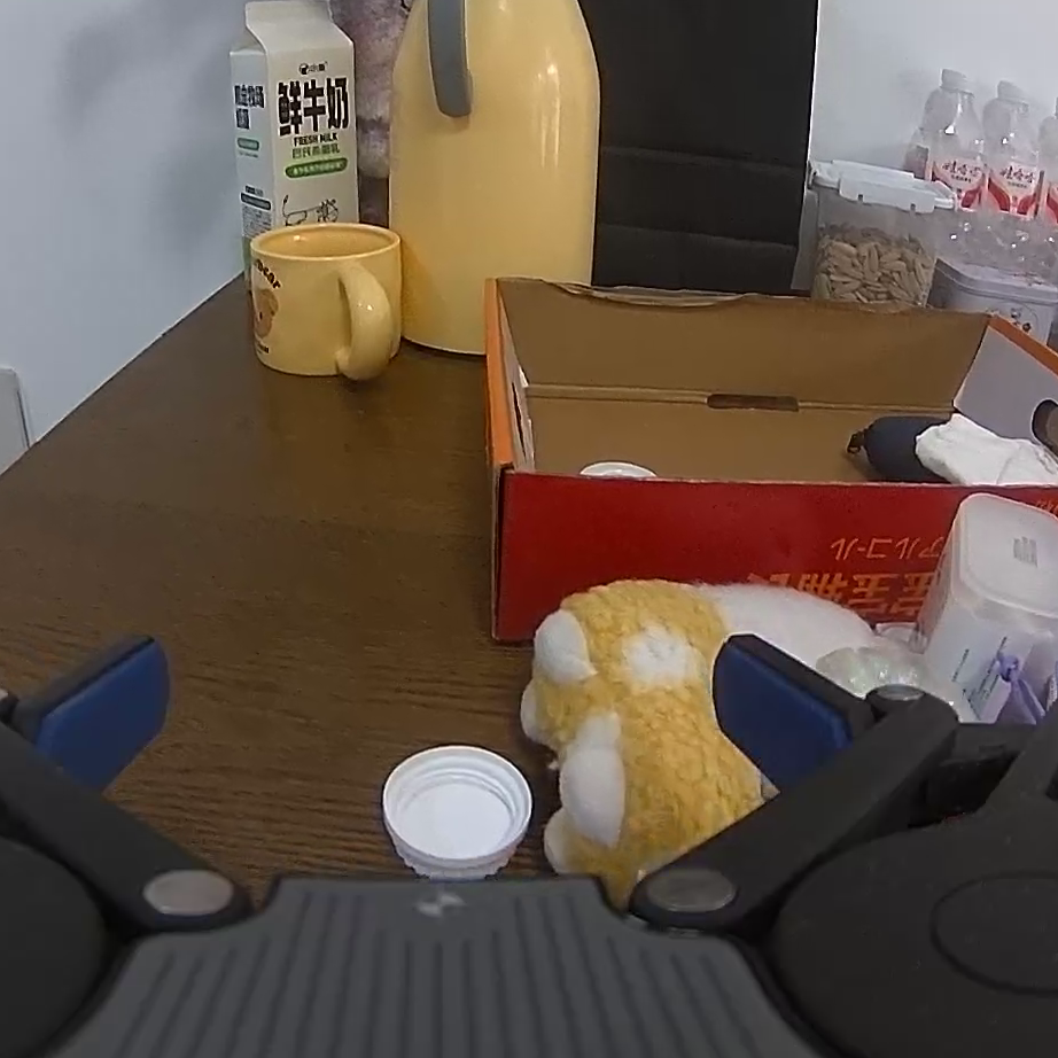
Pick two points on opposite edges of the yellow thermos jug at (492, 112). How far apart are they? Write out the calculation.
Real span ≈ 13.1 cm
Edge pixels: (391, 110), (598, 116)
Span in the image = √((598 − 391)² + (116 − 110)²) = 207 px
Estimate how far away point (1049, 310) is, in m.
0.582
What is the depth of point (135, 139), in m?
0.789
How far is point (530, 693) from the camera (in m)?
0.244
